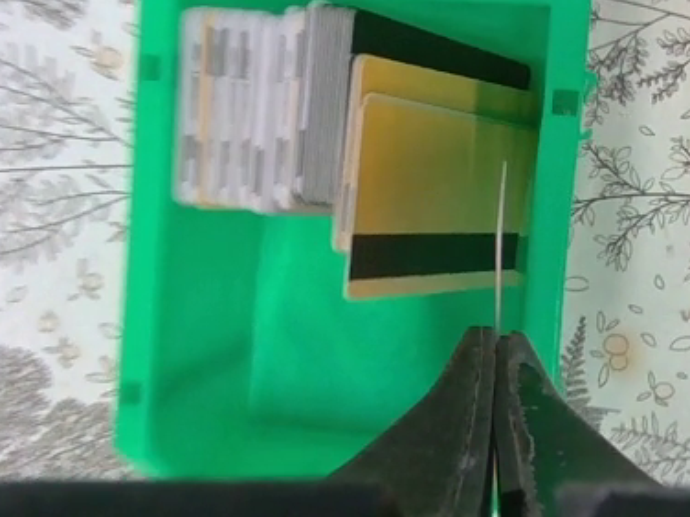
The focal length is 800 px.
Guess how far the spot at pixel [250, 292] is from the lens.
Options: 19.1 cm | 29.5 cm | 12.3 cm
29.5 cm
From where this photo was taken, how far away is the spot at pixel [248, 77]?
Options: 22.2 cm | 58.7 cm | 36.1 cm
22.2 cm
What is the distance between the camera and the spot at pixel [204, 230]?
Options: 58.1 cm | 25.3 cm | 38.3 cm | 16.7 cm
25.3 cm
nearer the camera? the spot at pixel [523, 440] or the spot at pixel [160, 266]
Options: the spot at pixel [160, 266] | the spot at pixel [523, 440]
the spot at pixel [523, 440]
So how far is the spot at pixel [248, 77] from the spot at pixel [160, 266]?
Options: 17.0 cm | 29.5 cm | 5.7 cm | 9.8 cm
5.7 cm
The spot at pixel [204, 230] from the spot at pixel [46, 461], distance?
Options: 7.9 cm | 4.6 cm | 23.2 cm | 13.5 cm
13.5 cm
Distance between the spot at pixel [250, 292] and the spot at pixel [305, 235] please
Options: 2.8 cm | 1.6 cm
2.8 cm
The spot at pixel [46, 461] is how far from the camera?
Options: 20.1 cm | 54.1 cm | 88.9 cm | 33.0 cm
33.0 cm
